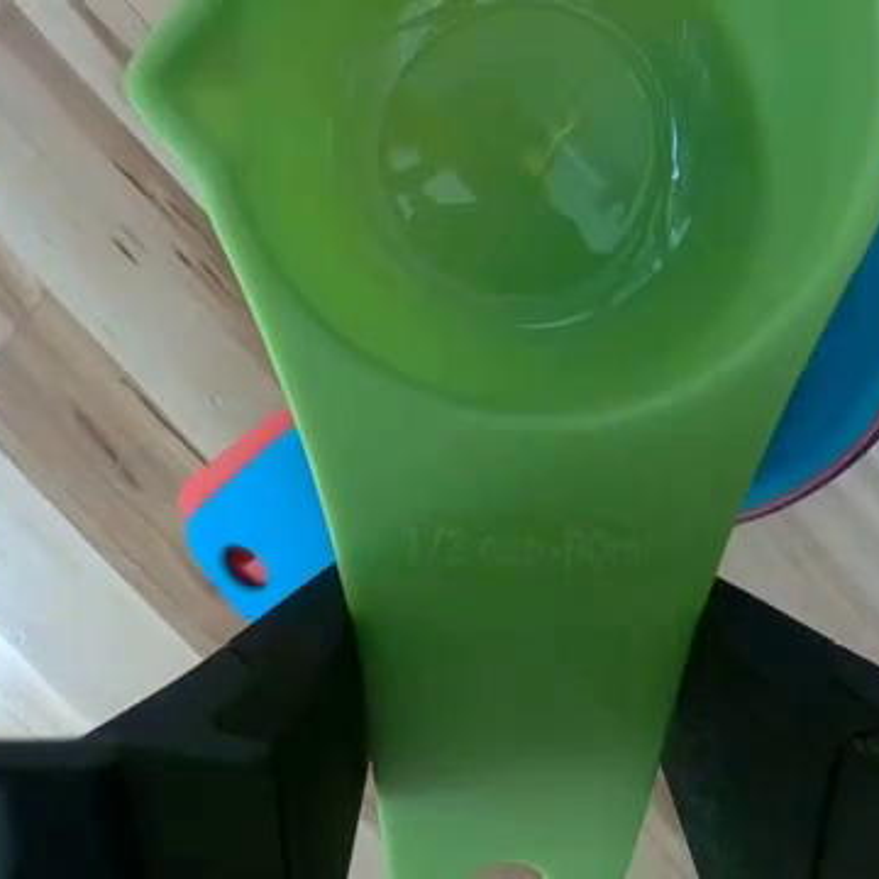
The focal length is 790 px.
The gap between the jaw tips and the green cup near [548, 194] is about 53 millimetres.
